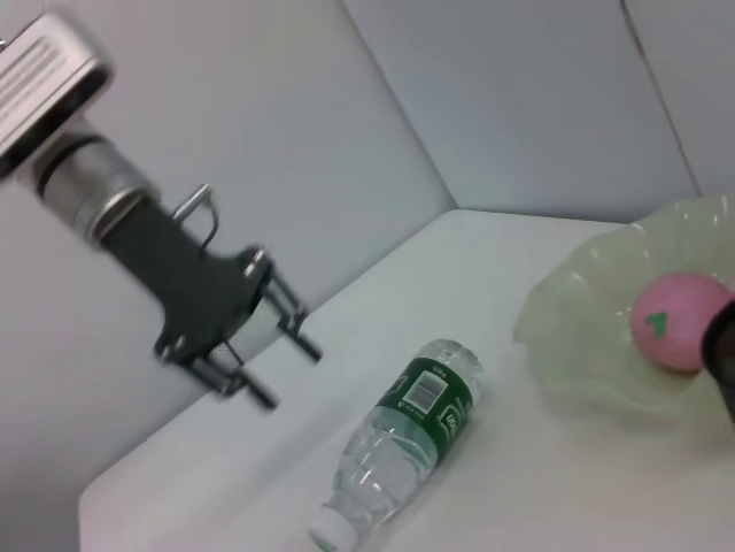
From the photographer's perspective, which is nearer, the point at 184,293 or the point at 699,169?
the point at 184,293

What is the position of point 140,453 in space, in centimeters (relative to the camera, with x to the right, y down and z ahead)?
(-27.7, 20.9, 82.9)

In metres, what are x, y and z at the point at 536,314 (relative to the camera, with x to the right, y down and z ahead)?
(0.120, 0.028, 0.517)

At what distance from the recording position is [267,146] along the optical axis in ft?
2.868

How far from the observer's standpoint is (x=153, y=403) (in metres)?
0.868

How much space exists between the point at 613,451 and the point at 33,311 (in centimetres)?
64.8

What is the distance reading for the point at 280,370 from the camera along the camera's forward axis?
81.8 centimetres

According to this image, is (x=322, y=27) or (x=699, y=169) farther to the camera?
(x=322, y=27)

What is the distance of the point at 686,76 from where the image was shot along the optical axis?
53.2 centimetres

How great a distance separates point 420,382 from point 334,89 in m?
0.508

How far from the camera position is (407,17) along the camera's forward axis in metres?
0.781

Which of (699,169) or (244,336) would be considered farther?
(244,336)

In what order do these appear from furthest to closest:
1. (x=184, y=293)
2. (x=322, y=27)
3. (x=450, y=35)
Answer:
(x=322, y=27)
(x=450, y=35)
(x=184, y=293)

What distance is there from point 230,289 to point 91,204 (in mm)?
101

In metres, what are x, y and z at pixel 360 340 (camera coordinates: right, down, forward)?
(-0.017, 0.071, 0.771)

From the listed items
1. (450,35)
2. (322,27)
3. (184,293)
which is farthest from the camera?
(322,27)

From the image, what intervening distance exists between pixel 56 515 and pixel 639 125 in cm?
77.7

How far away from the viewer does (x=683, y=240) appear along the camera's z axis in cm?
53.5

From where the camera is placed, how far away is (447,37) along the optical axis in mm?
742

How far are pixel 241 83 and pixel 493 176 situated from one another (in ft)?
1.067

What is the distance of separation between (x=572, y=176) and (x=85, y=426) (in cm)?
62.9

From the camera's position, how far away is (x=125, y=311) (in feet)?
2.746

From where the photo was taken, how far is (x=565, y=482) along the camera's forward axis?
1.448ft
